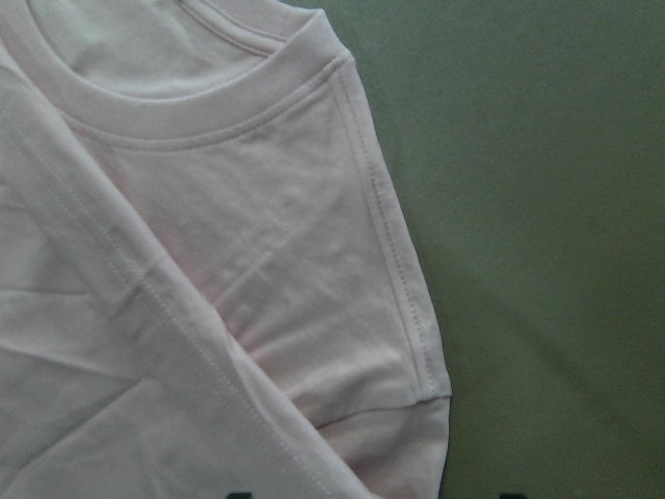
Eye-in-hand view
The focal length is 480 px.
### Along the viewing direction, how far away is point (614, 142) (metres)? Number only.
0.179

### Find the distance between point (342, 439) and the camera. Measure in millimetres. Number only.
178

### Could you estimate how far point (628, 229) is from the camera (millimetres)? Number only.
176

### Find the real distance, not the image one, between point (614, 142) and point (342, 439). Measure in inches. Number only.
5.9

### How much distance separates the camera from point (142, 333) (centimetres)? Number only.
18.3

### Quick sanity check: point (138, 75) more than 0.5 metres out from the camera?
No

